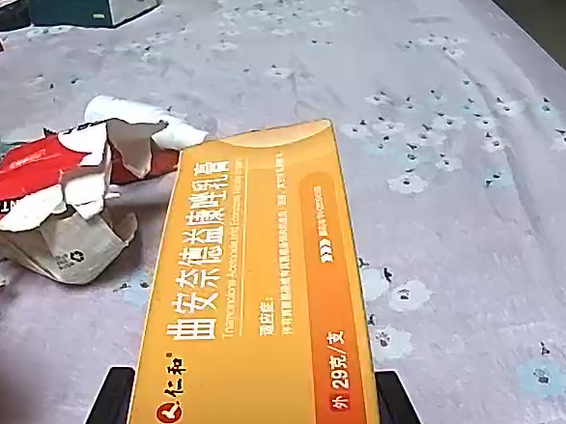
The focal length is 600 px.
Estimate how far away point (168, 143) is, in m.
0.352
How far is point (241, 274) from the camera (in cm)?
13.0
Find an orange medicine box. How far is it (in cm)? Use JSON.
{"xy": [261, 298], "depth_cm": 12.4}
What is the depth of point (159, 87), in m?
0.473
